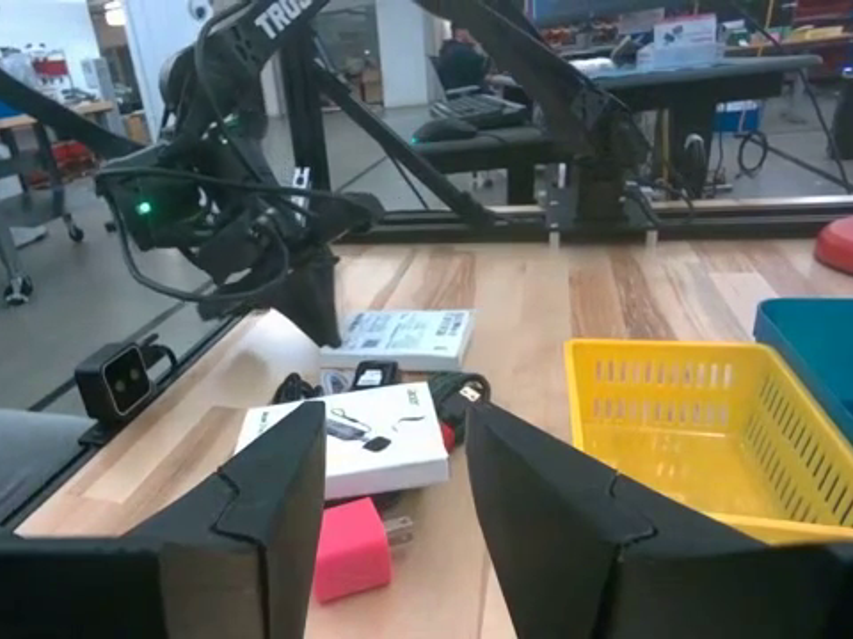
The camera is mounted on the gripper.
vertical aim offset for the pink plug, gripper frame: 14 cm down
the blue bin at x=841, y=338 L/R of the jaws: right
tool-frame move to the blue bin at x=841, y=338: 30 cm right, 8 cm down, 23 cm forward
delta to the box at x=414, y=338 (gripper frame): 5 cm right, 12 cm down, 35 cm forward
